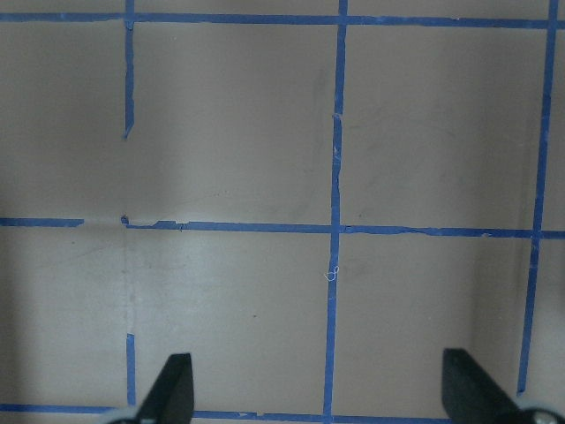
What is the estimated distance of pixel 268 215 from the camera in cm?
49.1

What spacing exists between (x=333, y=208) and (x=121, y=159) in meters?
0.258

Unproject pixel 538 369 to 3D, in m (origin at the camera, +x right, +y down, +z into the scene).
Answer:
(0.312, 0.194, 0.503)

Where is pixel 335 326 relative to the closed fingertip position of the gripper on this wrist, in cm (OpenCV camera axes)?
(5.0, 8.2, 34.2)

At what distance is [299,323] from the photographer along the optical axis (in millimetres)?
503

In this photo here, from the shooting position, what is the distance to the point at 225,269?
0.498m

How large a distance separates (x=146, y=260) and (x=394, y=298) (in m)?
0.304

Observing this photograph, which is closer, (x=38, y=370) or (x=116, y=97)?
(x=116, y=97)

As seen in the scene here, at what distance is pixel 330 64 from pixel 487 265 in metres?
0.302

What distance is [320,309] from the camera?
501mm

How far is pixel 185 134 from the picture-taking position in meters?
0.483

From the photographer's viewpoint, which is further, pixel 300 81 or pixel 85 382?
pixel 85 382

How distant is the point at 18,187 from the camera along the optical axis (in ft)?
1.616

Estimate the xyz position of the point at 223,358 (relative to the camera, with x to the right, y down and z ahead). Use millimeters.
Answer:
(-75, 181, 509)

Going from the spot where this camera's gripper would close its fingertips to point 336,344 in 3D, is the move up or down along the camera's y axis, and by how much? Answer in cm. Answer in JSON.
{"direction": "down", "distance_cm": 10.4}

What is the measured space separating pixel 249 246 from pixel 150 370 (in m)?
0.201

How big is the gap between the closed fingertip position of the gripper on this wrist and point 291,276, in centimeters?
33.8

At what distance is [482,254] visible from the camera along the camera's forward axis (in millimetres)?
490

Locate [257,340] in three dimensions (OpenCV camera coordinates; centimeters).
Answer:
(-3.3, 15.8, 50.6)

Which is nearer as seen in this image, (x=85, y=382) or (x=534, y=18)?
(x=534, y=18)

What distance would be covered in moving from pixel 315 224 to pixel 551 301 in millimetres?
300

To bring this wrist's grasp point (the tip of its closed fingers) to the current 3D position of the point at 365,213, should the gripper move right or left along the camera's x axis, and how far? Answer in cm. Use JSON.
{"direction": "right", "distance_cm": 8.4}

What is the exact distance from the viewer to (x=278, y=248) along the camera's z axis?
494 mm

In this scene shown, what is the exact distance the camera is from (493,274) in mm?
492

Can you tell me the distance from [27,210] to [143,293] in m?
0.171
